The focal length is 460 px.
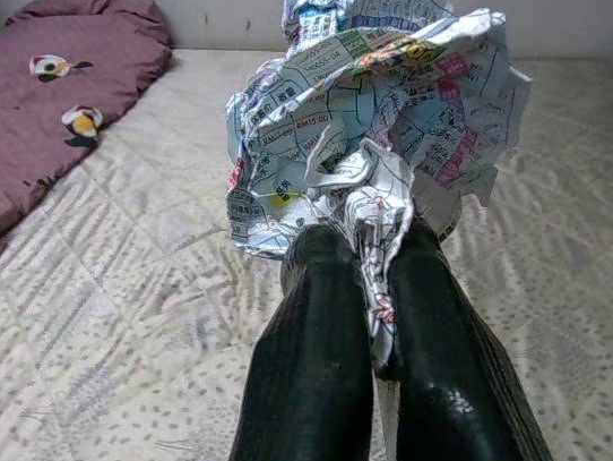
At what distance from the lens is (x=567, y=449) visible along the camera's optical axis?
0.43 meters

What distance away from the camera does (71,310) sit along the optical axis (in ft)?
1.87

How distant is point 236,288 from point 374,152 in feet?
1.68

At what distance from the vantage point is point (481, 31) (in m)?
0.10

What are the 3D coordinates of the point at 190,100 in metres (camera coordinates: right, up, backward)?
(-0.253, 0.286, -1.009)

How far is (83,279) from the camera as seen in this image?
61.2 centimetres

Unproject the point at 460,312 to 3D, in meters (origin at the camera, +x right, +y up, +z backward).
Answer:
(0.022, -0.011, -0.064)

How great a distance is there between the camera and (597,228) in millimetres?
667

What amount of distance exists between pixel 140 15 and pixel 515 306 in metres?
1.12

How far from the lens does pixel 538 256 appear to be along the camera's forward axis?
622 millimetres

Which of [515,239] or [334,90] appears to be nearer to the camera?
[334,90]

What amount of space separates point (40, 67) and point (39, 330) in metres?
0.76

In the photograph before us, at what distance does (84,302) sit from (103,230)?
0.461ft

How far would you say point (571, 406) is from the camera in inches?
18.02

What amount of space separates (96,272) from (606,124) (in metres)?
0.97

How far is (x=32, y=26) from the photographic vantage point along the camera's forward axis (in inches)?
44.73

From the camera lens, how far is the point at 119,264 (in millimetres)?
630

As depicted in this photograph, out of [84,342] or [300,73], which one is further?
[84,342]

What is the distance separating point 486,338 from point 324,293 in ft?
0.08

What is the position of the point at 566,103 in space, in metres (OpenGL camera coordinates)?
(0.569, 0.277, -0.970)

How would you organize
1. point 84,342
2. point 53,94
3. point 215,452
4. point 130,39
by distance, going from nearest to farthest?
point 215,452 < point 84,342 < point 53,94 < point 130,39

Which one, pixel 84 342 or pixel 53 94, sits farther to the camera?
pixel 53 94

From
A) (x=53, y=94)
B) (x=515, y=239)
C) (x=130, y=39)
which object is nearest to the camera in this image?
(x=515, y=239)
